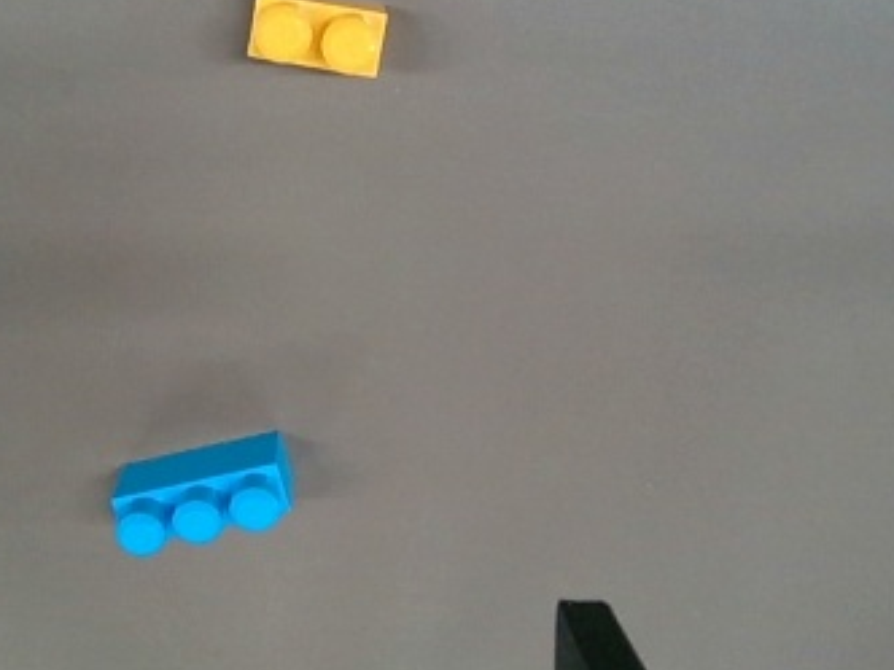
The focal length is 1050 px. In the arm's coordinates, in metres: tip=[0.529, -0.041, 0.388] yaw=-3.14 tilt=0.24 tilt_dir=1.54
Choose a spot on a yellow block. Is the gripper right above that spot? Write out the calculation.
Yellow block: at (316, 30)
Going straight down, the gripper lands at: (301, 101)
Error right in the image ≈ 0.009 m
Error up in the image ≈ 0.041 m
Image right, in the arm's axes = (cos(yaw), sin(yaw)) = (cos(-3.14), sin(-3.14)) = (-1.000, -0.002)
Image up, in the arm's axes = (-sin(yaw), cos(yaw)) = (0.002, -1.000)
Move = error right · image right + error up · image up = 0.009 · (-1.000, -0.002) + 0.041 · (0.002, -1.000) = (-0.009, -0.041) m
New position = tip + move = (0.529, -0.041) + (-0.009, -0.041) = (0.520, -0.082) m
Length of the move = √((-0.009)² + (-0.041)²) = 0.042 m
Lined up (within 0.02 m)? 0.042 ≥ 0.02, so no
